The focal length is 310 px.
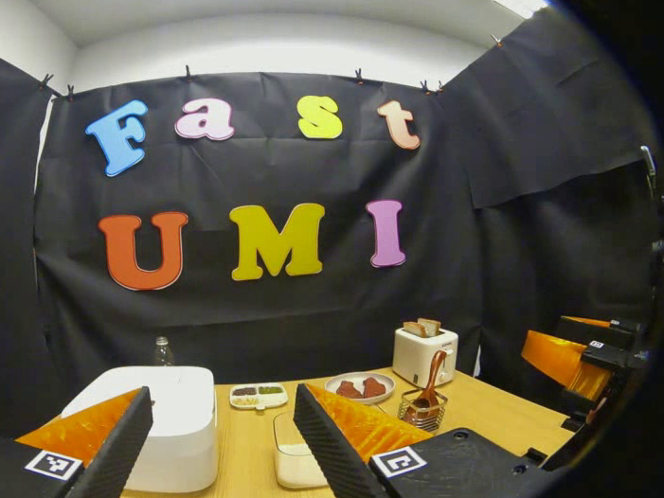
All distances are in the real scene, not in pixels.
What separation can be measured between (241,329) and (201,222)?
44.6 centimetres

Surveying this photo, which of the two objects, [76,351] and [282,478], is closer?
[282,478]

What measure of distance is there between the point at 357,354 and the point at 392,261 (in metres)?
0.42

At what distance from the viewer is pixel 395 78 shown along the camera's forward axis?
1.32m

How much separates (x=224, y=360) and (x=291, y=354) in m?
0.24

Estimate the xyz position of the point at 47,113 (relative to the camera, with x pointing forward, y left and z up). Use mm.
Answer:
(719, 1102, 703)

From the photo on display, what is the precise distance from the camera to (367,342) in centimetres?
111.1

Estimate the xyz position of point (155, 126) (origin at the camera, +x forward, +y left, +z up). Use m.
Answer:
(0.913, 0.619, 0.546)

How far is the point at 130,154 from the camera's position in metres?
0.87

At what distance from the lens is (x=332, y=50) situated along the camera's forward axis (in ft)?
4.15

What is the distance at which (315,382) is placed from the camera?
0.86 metres

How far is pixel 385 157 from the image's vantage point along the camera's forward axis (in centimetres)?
117.7

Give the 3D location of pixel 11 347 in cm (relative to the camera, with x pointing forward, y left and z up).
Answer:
(49.1, 96.2, -36.7)

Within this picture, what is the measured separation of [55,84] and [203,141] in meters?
0.88

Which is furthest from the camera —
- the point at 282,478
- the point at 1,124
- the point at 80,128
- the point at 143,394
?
the point at 80,128

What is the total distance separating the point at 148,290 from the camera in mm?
863

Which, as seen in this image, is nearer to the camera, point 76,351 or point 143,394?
point 143,394

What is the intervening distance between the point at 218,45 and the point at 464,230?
153.3cm

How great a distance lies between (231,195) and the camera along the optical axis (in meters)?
0.99

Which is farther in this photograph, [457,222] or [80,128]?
[457,222]

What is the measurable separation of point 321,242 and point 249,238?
0.850 feet

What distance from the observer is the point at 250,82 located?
105.4 cm

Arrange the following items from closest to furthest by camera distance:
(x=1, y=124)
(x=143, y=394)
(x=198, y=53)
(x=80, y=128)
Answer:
(x=143, y=394) < (x=1, y=124) < (x=80, y=128) < (x=198, y=53)
